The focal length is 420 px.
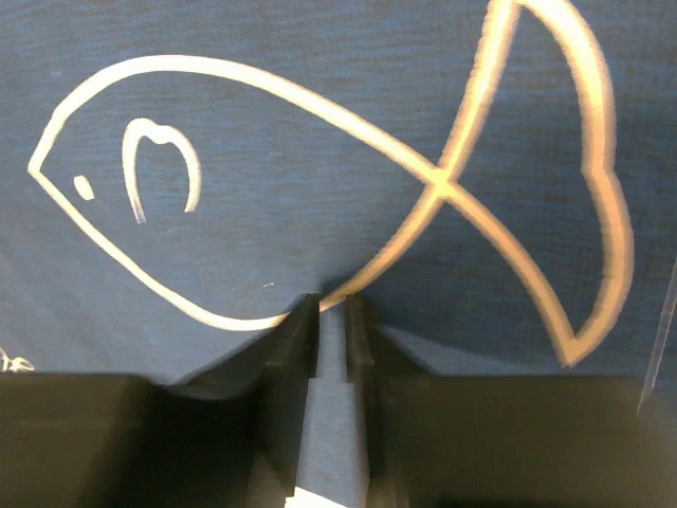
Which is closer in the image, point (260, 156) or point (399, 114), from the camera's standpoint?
point (399, 114)

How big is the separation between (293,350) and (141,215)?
0.099 meters

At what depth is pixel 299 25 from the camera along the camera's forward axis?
107 mm

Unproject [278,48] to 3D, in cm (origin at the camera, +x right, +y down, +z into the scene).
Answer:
(-1.9, -5.5, 11.3)

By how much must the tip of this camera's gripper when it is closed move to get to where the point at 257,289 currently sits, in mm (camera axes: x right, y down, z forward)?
(-30, -4, 14)

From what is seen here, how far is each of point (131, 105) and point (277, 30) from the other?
66mm

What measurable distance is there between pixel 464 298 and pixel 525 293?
17mm

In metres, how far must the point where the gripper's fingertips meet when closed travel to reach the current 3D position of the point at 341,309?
0.004

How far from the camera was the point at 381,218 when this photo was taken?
4.95 inches

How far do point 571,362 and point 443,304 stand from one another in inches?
1.59

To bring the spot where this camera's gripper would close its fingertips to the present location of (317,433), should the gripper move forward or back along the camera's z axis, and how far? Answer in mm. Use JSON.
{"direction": "forward", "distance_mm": 45}

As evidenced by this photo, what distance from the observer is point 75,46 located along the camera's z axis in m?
0.141

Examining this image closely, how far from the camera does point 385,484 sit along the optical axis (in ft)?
0.214

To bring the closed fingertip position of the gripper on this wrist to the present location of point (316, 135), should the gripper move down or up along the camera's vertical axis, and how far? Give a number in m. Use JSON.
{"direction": "up", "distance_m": 0.053}

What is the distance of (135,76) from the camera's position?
0.137 m

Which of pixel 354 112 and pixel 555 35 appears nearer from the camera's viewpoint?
pixel 555 35

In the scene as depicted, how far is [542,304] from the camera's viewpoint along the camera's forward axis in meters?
0.116

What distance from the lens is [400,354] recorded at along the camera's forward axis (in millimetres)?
92

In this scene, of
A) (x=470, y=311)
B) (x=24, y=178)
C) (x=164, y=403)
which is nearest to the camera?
(x=164, y=403)

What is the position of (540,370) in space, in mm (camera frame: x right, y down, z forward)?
(59, 37, 127)

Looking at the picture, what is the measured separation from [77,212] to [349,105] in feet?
0.484

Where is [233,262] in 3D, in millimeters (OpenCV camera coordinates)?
(-45, 5, 162)

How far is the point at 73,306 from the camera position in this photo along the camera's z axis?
237 mm

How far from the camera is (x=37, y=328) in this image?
275 mm

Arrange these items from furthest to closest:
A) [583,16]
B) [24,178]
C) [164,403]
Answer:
[24,178], [583,16], [164,403]

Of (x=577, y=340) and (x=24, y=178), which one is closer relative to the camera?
(x=577, y=340)
